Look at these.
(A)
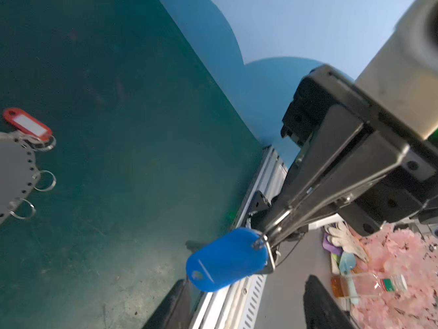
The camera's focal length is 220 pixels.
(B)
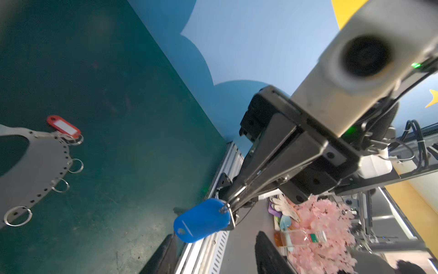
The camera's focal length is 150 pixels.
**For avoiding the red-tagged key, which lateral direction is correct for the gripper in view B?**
right

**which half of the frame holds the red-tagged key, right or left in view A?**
left

